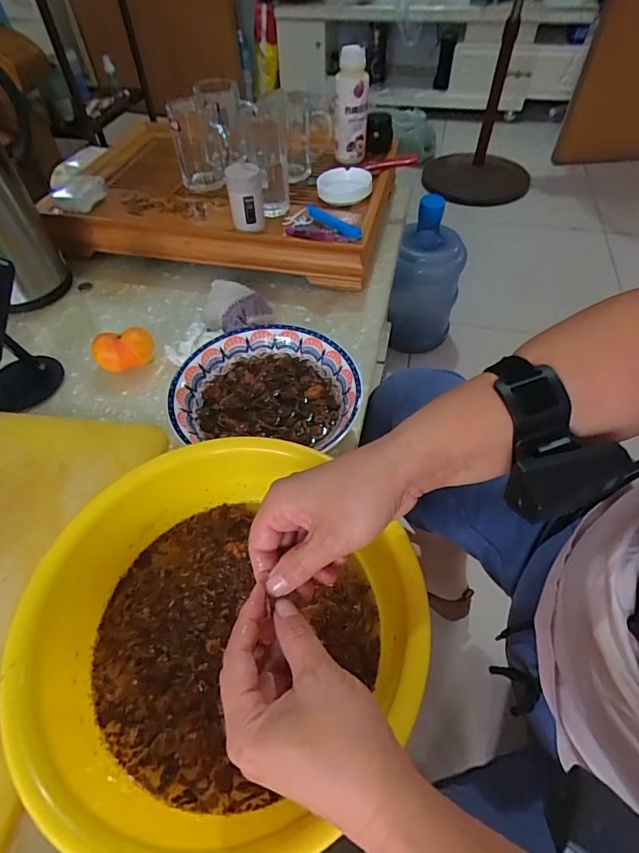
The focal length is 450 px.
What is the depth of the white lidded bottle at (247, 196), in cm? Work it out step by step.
Edges: (241, 160), (248, 232)
True size ≈ 10.4 cm
Size in pixels = √((248 − 241)² + (232 − 160)²) = 72 px
Distance from the camera = focal length × true size ÷ size in pixels = 450 × 10.4 ÷ 72 = 65.0 cm
